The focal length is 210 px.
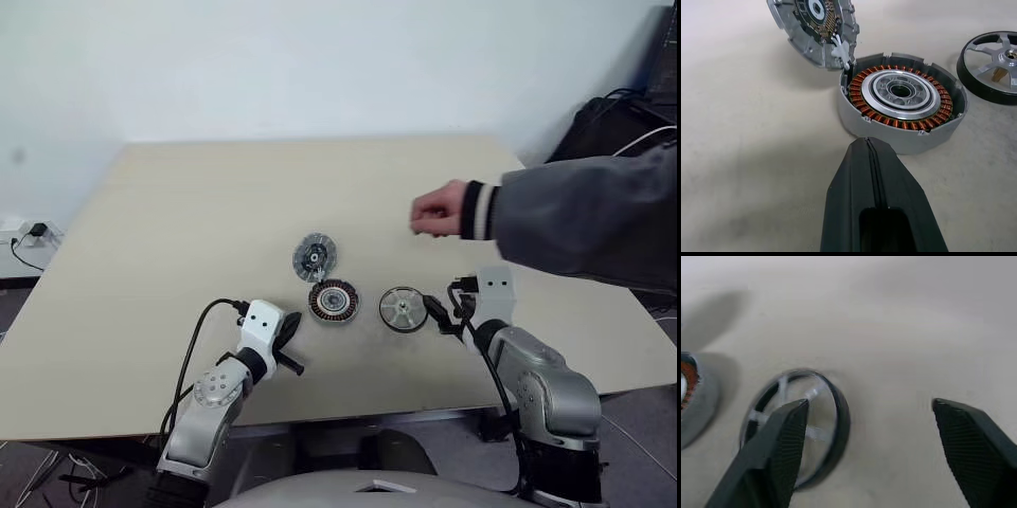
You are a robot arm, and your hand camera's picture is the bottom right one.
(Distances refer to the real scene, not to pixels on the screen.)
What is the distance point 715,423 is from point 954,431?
0.181 metres

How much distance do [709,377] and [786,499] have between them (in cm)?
15.2

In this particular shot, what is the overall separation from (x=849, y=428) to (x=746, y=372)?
120mm

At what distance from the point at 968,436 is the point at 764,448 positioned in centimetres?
6.7

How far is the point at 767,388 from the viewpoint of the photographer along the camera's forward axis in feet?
0.532

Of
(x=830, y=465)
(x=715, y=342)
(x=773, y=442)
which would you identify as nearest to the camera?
(x=773, y=442)

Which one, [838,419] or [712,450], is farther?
[712,450]

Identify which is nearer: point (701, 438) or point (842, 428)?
point (842, 428)

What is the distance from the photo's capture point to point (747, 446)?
0.204 ft

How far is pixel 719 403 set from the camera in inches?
7.31

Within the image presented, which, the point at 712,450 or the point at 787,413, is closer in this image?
the point at 787,413

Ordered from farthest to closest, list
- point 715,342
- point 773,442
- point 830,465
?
point 715,342 > point 830,465 > point 773,442

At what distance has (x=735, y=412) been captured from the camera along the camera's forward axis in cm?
17.9

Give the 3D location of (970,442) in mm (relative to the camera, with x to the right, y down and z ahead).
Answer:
(42, 21, 71)

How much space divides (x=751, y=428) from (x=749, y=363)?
72mm

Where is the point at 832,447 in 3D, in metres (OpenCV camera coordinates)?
(-0.009, 0.038, 0.123)

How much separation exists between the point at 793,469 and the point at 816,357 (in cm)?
13.0

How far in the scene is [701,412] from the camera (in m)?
0.164

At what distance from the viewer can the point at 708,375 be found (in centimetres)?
17.6

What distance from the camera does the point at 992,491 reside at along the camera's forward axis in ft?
0.201

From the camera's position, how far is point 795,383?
18.3cm

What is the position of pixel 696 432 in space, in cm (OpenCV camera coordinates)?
(-12.0, 3.9, 16.5)

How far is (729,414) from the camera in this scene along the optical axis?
17.8 centimetres
